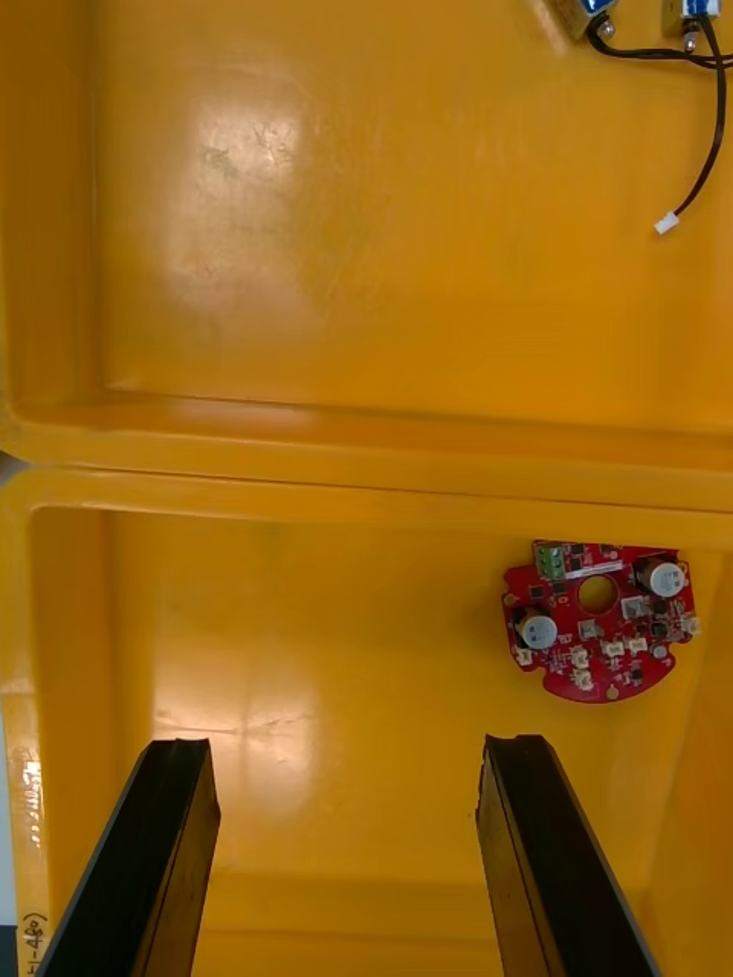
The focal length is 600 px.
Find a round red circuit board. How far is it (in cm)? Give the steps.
Position in the image: (600, 619)
Edges: (506, 619), (697, 629)
Apparent size = sqrt((697 - 506)**2 + (629 - 619)**2) = 191 px
Physical size ~ 9.1 cm
Distance = focal length * physical size / apparent size = 600 * 9.1 / 191 = 28.6 cm
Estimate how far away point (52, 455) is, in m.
0.213
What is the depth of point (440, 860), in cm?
33.3
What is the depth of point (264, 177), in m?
0.252
